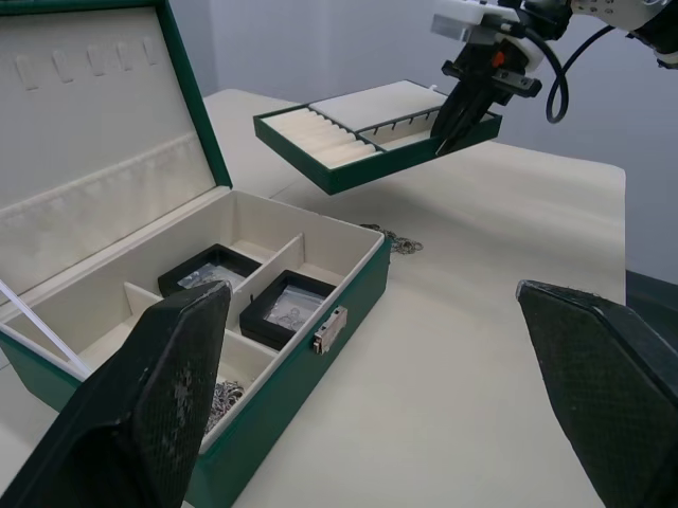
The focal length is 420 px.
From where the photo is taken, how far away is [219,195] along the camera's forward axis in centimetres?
38.8

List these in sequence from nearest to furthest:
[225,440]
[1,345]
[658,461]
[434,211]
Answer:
1. [658,461]
2. [225,440]
3. [1,345]
4. [434,211]

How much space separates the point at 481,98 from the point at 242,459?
336mm

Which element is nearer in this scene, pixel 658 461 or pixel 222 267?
pixel 658 461

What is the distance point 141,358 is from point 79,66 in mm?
306

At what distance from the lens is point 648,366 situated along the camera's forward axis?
62 millimetres

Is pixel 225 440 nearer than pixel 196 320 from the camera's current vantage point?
No

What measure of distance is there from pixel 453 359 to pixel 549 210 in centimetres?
28.6

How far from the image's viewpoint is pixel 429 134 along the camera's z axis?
16.05 inches

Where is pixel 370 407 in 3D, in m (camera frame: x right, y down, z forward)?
(0.021, 0.106, 0.287)

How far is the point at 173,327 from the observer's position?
2.77 inches

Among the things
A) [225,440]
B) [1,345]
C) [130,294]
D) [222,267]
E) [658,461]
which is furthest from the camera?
[222,267]

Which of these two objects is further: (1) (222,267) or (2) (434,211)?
(2) (434,211)

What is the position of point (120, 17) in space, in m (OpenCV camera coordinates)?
(-0.162, -0.175, 0.304)

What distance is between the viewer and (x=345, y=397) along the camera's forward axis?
294 millimetres

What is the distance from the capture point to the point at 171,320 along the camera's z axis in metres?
0.07

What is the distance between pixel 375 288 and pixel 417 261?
9.2 centimetres

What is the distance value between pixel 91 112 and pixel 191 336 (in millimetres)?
293

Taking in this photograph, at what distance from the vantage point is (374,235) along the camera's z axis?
0.34 metres

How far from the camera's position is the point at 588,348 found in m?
0.07

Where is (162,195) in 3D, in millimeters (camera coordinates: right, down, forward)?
(-152, -50, 357)

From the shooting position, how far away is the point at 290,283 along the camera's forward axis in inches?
14.00

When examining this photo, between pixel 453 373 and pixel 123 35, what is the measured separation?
0.35 m
